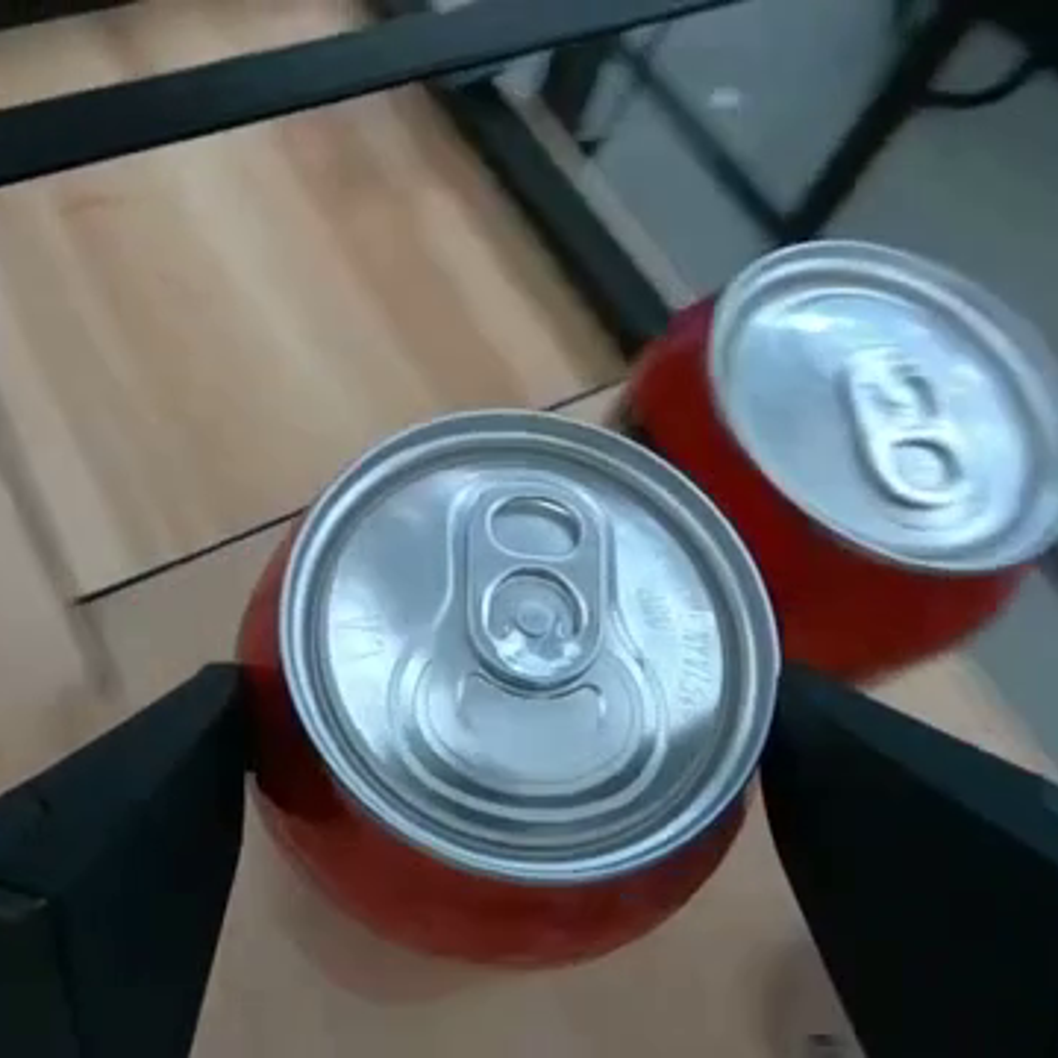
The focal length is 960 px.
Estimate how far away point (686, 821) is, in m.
0.093
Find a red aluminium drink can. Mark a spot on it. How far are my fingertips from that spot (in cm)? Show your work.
Where the fingertips would meet: at (517, 696), depth ≈ 10.9 cm
Red aluminium drink can: at (506, 648), depth ≈ 9.9 cm
Forward = object depth - fingertip depth = 9.9 - 10.9 = -1.0 cm
Right of the fingertips ≈ -0.2 cm
Down from the fingertips ≈ -0.7 cm
Distance = √(forward² + right² + down²) = √((-1.0)² + (-0.2)² + (-0.7)²) = 1.2 cm
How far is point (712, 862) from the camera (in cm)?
10.0
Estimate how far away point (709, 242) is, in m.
1.571
